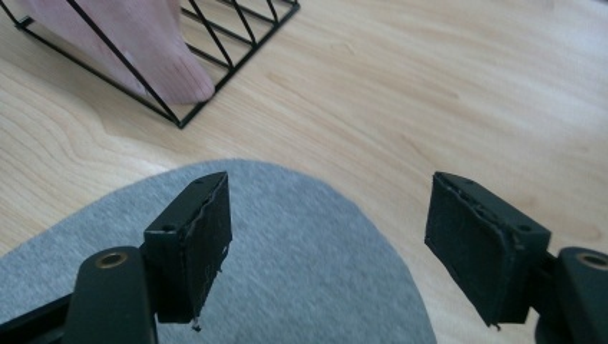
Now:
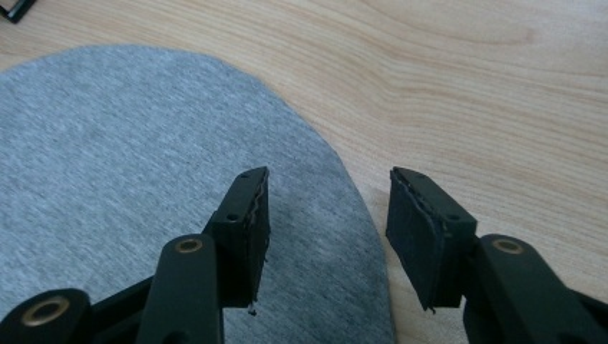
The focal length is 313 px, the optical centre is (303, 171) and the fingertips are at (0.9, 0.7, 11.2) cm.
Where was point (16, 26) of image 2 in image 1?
[182, 131]
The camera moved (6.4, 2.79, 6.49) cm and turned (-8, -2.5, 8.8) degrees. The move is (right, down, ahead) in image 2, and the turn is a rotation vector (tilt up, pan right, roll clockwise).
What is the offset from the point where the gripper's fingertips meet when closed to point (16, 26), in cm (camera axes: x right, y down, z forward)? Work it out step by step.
In image 1: (182, 131)
Lens distortion: small
Corrected for the turn = (182, 131) rotated by (8, 2.5, -8.8) degrees = (187, 105)
Parallax in x = 187 − 16 = 171 px
Pixels from centre = 187 − 303 = -116 px
Depth = (focal length × move right − pixels from centre × move ahead) / parallax = (313 × 6.4 − (-116) × 6.49) / 171 = (2003.2 − (-752.84)) / 171 = 2756.04 / 171 = 16.1 cm
Right of the camera = (x − centre x) × depth / focal length = (16 − 303) × 16.1 / 313 = -14.8 cm
Down from the camera = (y − centre y) × depth / focal length = (26 − 171) × 16.1 / 313 = -7.5 cm
From the fingertips = (right, down, depth) − fingertips = (-14.8, -7.5, 16.1) − (0.9, 0.7, 11.2) = (-15.7, -8.2, 4.9) cm
Is that point where the fingertips would close? no
